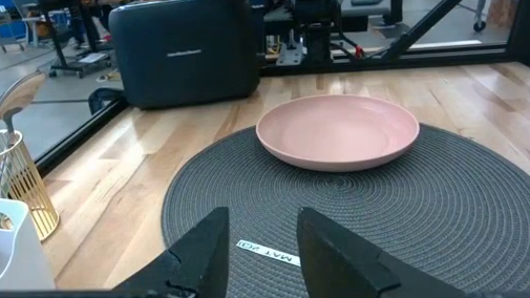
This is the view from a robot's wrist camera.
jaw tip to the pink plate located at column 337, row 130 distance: 37 centimeters
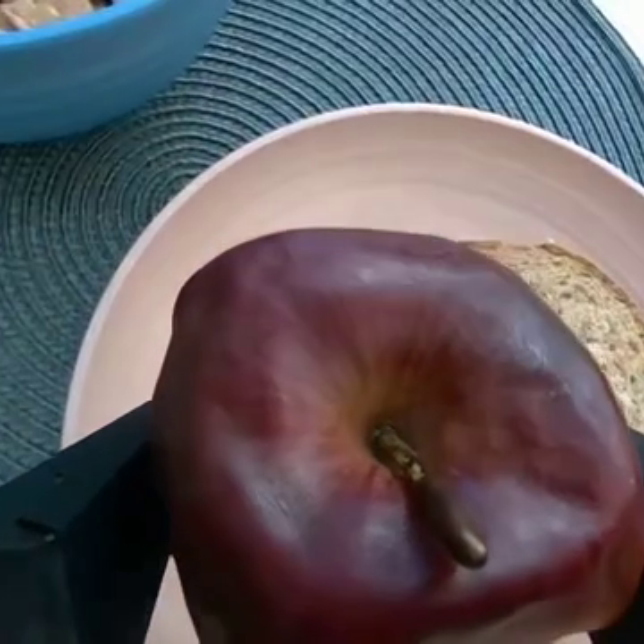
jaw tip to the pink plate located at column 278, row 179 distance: 9 centimeters
